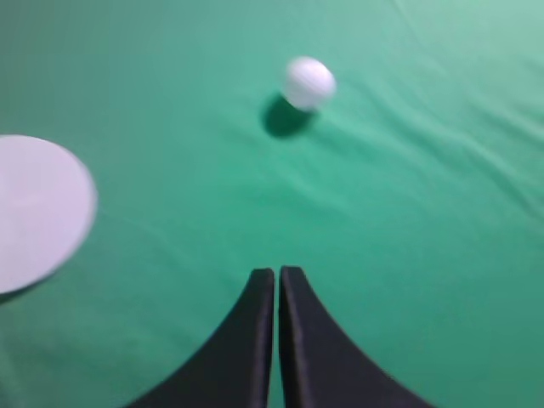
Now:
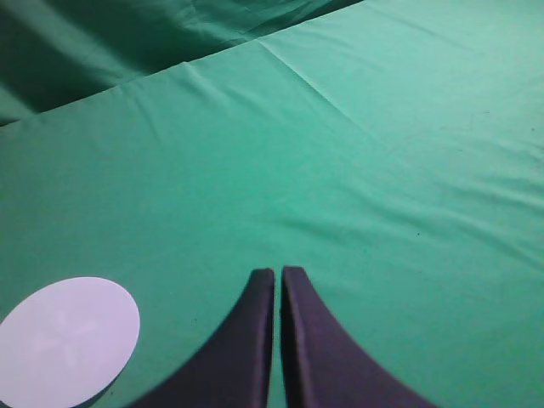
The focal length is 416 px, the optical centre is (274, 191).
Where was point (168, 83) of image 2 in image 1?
out of view
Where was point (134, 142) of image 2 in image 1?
out of view
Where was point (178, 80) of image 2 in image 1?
out of view
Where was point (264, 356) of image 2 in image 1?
on the gripper
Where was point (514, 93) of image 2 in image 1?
out of view
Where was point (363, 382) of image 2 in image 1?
on the gripper
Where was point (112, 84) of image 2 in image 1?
out of view
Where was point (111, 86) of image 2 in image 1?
out of view
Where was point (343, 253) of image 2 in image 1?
[343, 169]
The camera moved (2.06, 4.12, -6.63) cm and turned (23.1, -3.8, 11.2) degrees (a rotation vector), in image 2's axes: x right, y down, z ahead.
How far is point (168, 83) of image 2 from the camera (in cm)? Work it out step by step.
In image 1: out of view, so can't triangulate
Depth by eye: about 56.9 cm
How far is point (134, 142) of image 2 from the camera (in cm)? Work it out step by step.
In image 1: out of view, so can't triangulate
Depth by eye: about 49.4 cm
